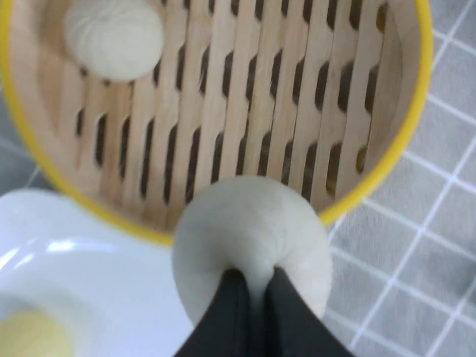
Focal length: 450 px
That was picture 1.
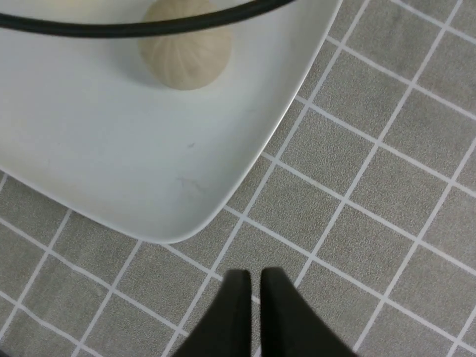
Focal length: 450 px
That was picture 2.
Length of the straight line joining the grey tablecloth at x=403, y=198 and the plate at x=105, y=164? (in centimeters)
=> approx. 18.5 centimetres
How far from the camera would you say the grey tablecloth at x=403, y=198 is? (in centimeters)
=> approx. 27.6 centimetres
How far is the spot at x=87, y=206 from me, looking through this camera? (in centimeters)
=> approx. 27.3 centimetres
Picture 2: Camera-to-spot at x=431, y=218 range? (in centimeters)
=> approx. 27.4 centimetres
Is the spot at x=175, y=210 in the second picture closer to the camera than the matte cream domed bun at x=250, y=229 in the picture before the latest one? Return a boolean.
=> false
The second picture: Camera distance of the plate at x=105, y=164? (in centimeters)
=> approx. 28.2 centimetres
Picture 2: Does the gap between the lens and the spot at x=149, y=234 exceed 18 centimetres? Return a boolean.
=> true
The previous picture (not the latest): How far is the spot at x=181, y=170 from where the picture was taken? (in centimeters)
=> approx. 28.4 centimetres
